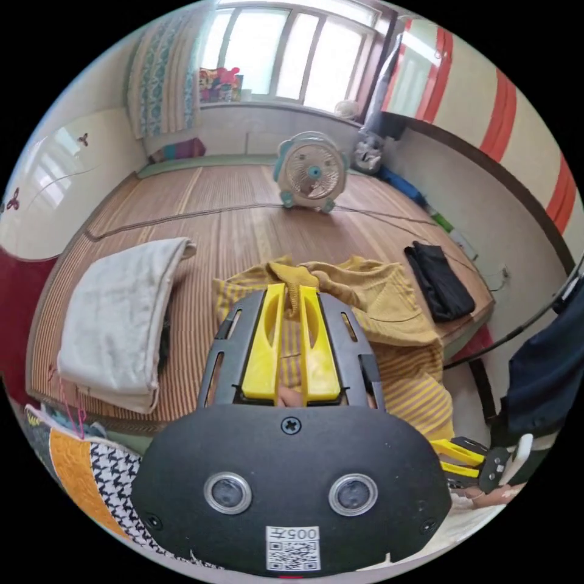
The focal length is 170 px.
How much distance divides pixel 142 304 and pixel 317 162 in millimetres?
746

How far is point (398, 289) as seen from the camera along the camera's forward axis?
495mm

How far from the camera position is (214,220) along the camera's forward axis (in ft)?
1.875

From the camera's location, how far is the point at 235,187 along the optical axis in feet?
2.491

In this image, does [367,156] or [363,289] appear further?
[367,156]

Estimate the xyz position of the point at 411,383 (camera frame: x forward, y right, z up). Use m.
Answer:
(0.323, 0.281, -0.210)

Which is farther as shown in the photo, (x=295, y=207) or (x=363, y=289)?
(x=295, y=207)

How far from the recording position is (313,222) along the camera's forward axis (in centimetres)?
65.2

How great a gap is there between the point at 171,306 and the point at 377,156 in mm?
1948

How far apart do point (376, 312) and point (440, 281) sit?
383mm

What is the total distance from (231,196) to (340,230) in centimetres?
52.0

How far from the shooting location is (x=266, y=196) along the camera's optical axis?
721 mm

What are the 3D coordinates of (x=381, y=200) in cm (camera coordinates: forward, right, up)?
(98.2, 59.4, 65.4)

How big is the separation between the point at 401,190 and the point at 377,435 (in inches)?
72.47

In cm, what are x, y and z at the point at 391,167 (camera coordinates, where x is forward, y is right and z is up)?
(136.1, 104.6, 138.3)

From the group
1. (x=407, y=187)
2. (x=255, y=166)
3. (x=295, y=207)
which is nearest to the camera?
(x=295, y=207)

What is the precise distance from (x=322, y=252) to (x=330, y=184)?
344 millimetres

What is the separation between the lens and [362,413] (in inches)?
1.93

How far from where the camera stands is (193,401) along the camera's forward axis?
0.273 metres

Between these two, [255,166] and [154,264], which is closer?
[154,264]

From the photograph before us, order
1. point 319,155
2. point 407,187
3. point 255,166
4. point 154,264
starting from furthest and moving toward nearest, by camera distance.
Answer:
point 407,187 > point 255,166 > point 319,155 > point 154,264

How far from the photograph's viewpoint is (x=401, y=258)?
627 mm

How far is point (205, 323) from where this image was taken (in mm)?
363
